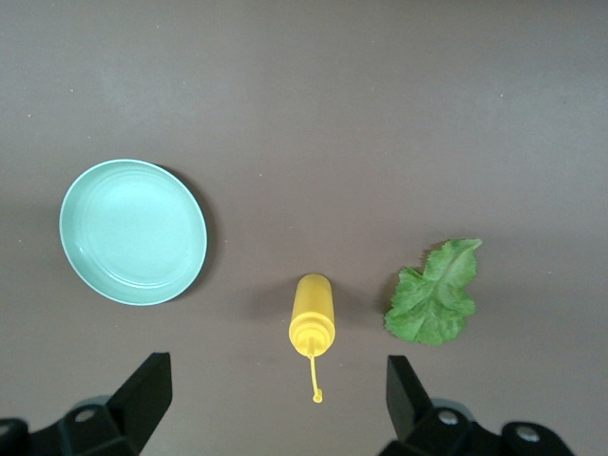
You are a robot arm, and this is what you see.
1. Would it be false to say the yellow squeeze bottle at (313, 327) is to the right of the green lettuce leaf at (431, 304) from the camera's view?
yes
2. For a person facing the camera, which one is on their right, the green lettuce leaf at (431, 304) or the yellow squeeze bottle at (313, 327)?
the yellow squeeze bottle
